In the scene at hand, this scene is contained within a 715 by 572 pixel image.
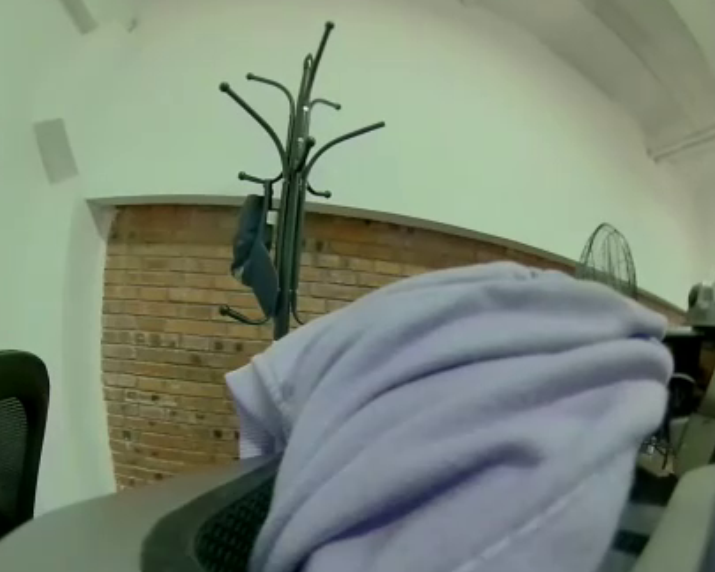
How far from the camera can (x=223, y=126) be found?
0.800 m

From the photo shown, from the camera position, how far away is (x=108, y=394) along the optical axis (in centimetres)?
71.7

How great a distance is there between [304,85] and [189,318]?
82.6 cm

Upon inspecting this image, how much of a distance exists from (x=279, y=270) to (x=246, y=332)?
0.476 metres

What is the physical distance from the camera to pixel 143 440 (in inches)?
28.83

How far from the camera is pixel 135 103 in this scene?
0.710 meters

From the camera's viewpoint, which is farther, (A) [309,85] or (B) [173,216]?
(B) [173,216]

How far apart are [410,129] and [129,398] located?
1506 mm

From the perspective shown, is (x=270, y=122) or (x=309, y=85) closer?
(x=309, y=85)

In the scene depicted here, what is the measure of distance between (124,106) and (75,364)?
38.75 inches

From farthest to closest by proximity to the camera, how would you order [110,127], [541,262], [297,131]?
1. [541,262]
2. [110,127]
3. [297,131]

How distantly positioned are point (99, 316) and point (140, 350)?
8.97 inches

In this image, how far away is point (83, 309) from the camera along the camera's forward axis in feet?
2.188

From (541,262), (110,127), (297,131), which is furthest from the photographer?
(541,262)

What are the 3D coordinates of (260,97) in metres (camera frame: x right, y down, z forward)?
(-0.324, -0.696, 0.845)

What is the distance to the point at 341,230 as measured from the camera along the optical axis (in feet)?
3.373

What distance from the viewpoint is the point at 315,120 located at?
2.919 ft

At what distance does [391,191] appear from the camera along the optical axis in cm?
93.5

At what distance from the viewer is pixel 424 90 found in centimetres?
102.4

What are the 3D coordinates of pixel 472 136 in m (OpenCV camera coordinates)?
(0.488, -0.630, 1.054)

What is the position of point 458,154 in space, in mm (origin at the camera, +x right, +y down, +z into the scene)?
(405, -526, 1024)

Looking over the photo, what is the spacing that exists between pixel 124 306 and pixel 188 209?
1.484 ft
